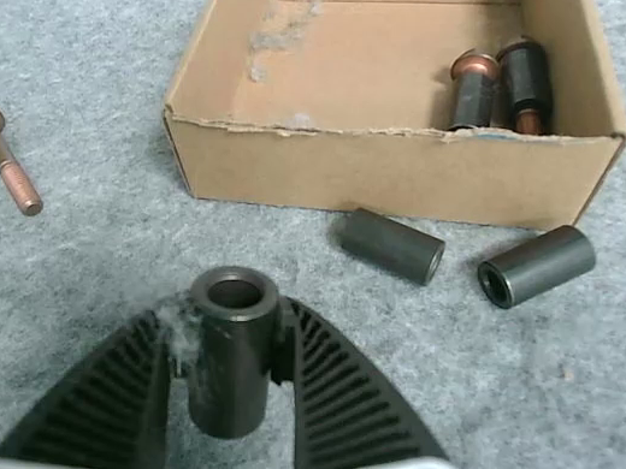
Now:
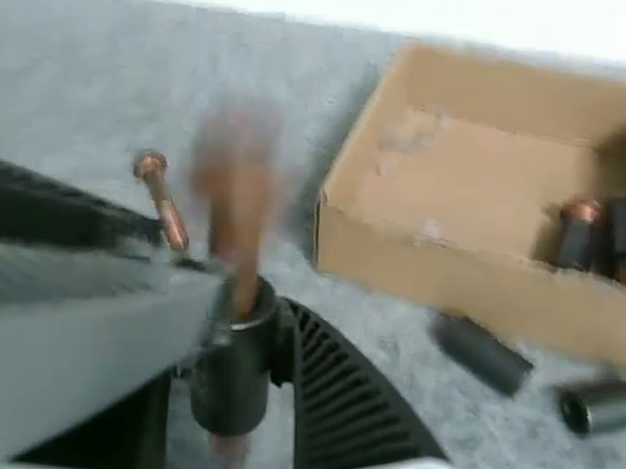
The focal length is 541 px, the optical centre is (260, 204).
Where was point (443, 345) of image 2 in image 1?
[344, 248]
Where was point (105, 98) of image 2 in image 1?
out of view
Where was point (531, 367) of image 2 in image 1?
[442, 245]
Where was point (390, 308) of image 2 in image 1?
[283, 221]
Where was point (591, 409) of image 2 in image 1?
[508, 275]
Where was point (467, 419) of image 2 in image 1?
[381, 321]
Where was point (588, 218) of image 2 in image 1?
[479, 72]
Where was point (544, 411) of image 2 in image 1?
[463, 290]
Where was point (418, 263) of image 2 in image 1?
[296, 162]
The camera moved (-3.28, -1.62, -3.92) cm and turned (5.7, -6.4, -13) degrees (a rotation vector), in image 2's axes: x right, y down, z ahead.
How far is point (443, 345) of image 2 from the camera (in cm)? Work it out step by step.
Same point in image 1: (344, 248)
Lens distortion: small
With the camera's turn undone = (344, 248) rotated by (-5.7, 6.4, 13) degrees = (390, 330)
Disparity in x = 390 − 443 = -53 px
Pixels from centre = 390 − 260 = 130 px
Depth = (focal length × move right − pixels from centre × move ahead) / disparity = (541 × (-3.28) − 130 × (-3.92)) / (-53) = (-1774.48 − (-509.6)) / (-53) = -1264.88 / (-53) = 23.9 cm
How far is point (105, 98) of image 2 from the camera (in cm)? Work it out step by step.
Same point in image 1: out of view, so can't triangulate
Estimated depth ≈ 42.1 cm
